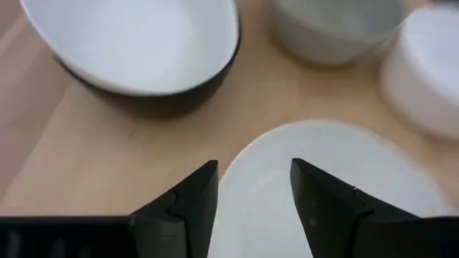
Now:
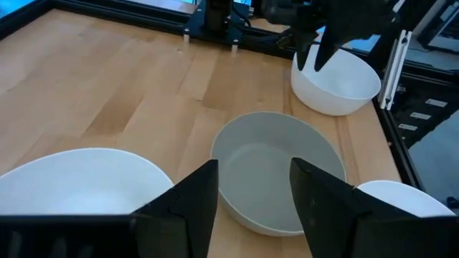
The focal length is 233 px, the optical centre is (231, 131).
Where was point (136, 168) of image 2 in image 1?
out of view
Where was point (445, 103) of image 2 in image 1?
out of view
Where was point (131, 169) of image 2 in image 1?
out of view
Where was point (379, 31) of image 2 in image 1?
out of view
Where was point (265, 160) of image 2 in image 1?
[312, 12]
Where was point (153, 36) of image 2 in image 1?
out of view
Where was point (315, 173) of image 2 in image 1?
on the gripper
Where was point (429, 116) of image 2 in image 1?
out of view
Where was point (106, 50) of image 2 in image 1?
out of view
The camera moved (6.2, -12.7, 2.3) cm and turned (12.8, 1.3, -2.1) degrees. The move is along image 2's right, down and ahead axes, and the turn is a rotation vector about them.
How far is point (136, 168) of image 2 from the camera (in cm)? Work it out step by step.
In image 1: out of view, so can't triangulate
Estimated depth ≈ 22.9 cm
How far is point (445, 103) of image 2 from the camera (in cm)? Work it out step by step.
In image 1: out of view, so can't triangulate
Estimated depth ≈ 53.8 cm
